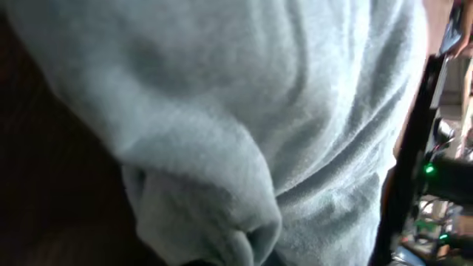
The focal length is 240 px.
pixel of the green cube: Not visible
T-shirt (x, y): 258,111
